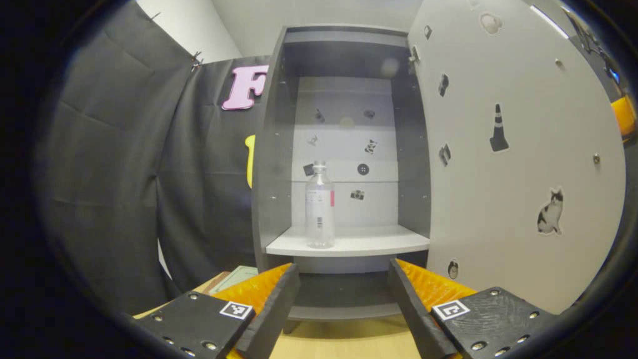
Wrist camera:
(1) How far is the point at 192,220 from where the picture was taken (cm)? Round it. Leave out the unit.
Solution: 80
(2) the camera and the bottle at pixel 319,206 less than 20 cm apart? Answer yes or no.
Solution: no
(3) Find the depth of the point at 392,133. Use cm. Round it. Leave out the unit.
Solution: 65
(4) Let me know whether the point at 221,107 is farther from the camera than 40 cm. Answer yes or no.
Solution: yes
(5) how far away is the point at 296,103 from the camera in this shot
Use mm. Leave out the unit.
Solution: 682
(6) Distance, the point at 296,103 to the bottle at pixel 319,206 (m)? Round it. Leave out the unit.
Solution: 0.49
